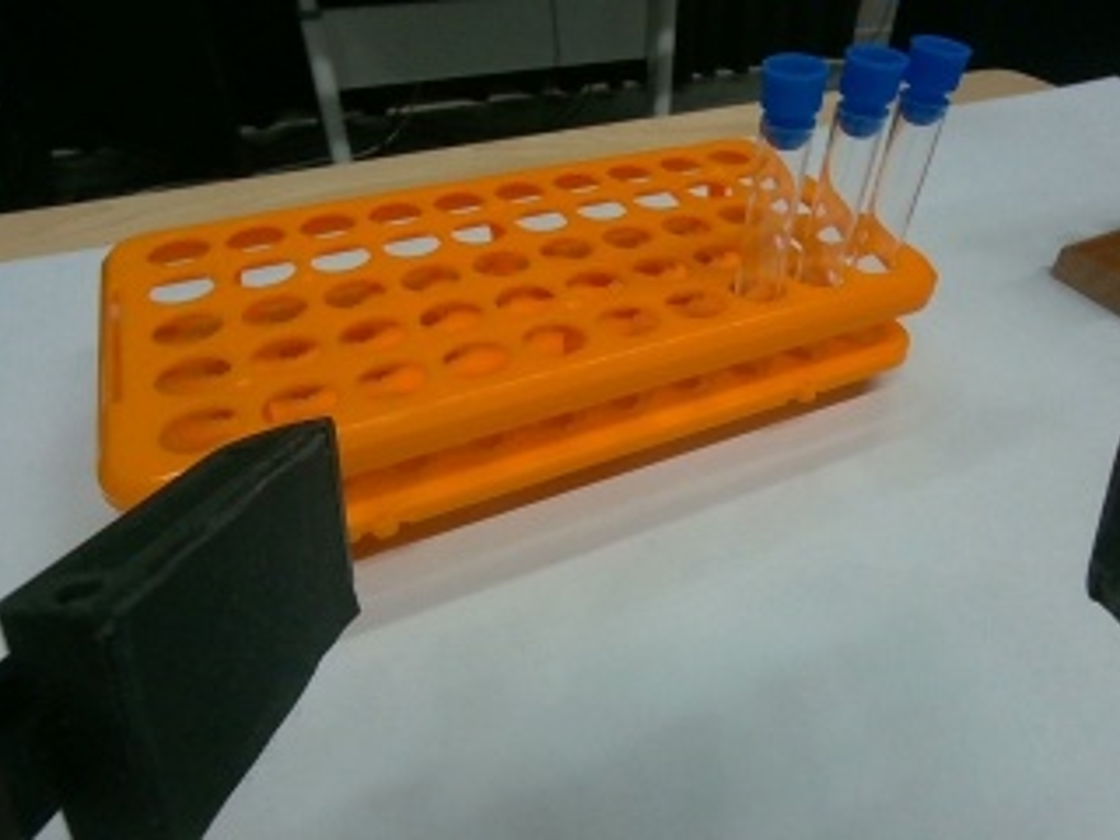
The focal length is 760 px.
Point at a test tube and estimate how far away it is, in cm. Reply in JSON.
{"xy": [792, 75], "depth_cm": 18.6}
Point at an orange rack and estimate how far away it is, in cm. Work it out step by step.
Pixel: (502, 316)
Opposite edges: (99, 413), (931, 274)
Size in the image = sqrt((931 - 99)^2 + (413 - 274)^2) = 844 px
Real size ≈ 24.0 cm
Distance from the camera = focal length * real size / size in the image = 760 * 24.0 / 844 = 21.6 cm
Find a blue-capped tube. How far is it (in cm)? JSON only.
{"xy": [939, 54], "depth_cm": 20.2}
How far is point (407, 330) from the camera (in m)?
0.213
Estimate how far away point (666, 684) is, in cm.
18.8
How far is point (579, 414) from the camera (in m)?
0.221
